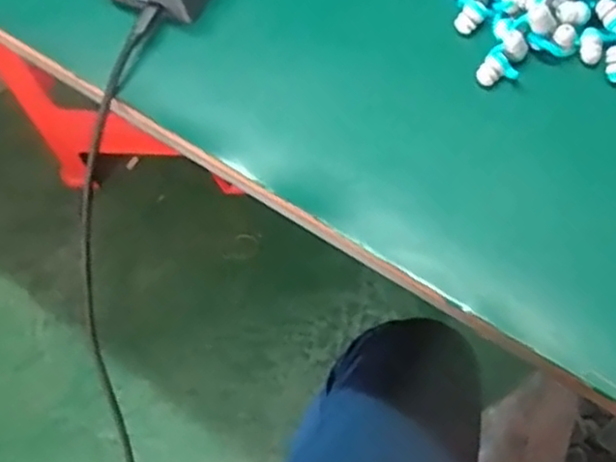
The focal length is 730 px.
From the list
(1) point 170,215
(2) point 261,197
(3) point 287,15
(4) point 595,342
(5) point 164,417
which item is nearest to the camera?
(4) point 595,342

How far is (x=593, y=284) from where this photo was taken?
363 mm

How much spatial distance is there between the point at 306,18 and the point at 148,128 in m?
0.123

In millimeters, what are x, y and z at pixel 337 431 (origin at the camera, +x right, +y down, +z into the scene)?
(23, 159, 567)

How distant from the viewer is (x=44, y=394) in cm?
120.9

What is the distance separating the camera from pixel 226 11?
0.500m

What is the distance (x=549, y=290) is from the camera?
36.5cm

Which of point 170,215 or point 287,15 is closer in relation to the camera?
point 287,15

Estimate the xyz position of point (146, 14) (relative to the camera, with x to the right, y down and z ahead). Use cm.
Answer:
(-10.0, -13.7, 48.3)

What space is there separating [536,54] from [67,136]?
96.0cm

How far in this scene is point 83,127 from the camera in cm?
123.4

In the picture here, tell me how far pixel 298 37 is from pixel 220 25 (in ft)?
0.180

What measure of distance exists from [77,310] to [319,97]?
0.920m

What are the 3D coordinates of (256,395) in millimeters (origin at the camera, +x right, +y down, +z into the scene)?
(-80, 262, 1156)

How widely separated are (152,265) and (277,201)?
0.888 metres

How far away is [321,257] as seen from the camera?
1.209m

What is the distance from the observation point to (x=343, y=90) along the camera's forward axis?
449mm

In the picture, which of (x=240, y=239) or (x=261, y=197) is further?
(x=240, y=239)

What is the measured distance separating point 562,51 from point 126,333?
3.158 feet

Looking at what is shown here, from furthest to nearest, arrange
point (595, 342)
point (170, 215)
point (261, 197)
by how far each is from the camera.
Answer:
point (170, 215) > point (261, 197) > point (595, 342)

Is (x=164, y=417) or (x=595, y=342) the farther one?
(x=164, y=417)

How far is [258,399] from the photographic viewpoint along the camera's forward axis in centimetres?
115.1

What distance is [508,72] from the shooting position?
416 millimetres
